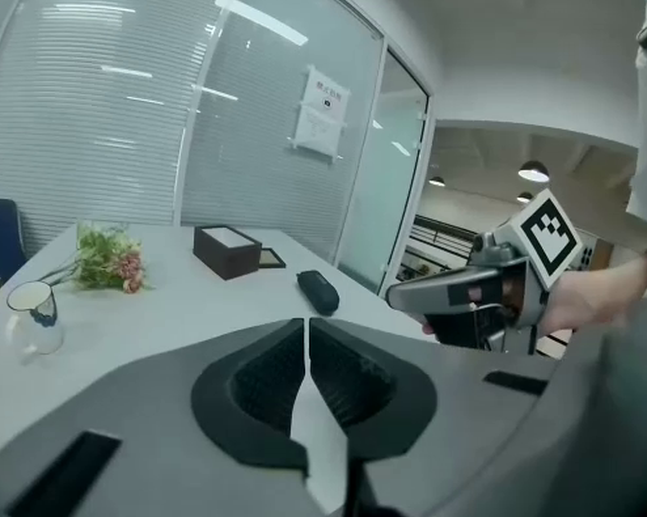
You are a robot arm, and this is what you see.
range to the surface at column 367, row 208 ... 1.673 metres.
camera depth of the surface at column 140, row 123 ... 0.473 metres.
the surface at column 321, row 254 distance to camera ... 1.451 metres.
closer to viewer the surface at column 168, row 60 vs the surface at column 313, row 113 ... The surface at column 168, row 60.
